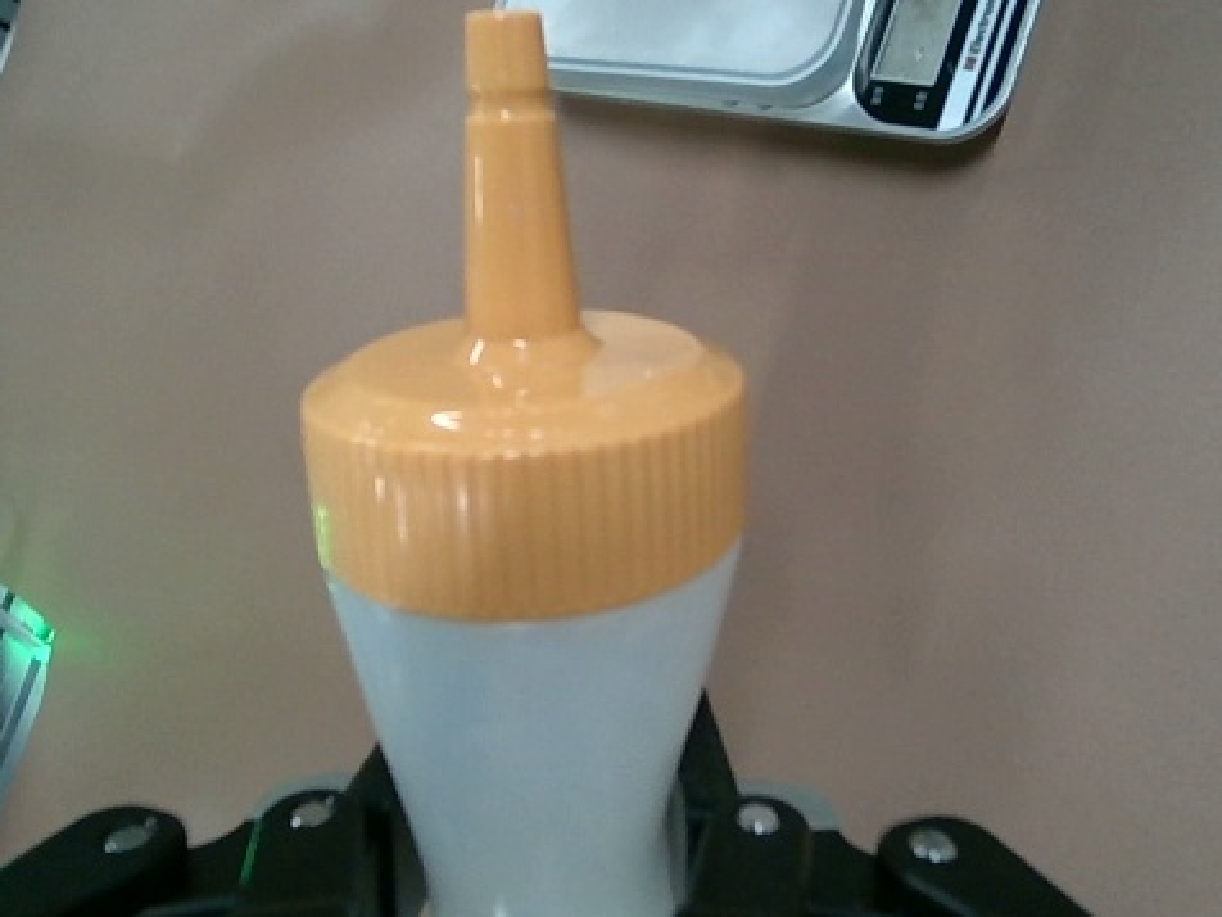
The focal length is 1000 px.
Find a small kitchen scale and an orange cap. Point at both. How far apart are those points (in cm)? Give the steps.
Small kitchen scale: at (869, 6), depth ≈ 32.9 cm
Orange cap: at (527, 461), depth ≈ 9.2 cm
Offset across the image ≈ 15.8 cm
Depth offset = 32.9 - 9.2 = 23.7 cm
Total distance = √(offset across the image² + depth offset²) = √(15.8² + 23.7²) = 28.5 cm
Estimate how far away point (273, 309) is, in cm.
46.7
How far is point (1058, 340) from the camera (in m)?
0.300
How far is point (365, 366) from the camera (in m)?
0.107
